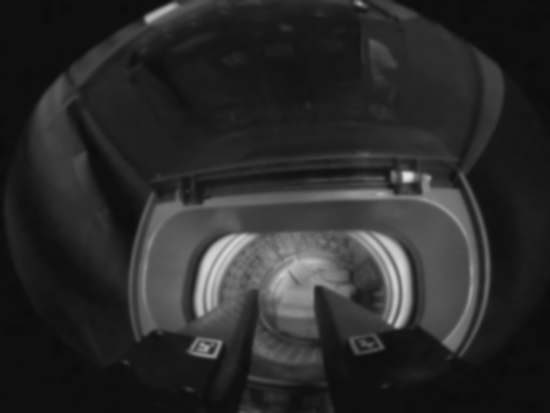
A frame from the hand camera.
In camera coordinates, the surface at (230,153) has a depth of 0.173 m.
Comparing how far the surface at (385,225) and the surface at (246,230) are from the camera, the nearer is the surface at (385,225).
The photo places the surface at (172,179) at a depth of 0.205 m.
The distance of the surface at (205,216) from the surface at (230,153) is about 0.086 m.
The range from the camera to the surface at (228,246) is 0.238 m.
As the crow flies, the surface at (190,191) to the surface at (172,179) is 0.031 m.
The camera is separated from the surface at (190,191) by 0.205 m.
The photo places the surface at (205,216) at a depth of 0.210 m.
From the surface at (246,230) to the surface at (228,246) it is 0.038 m.
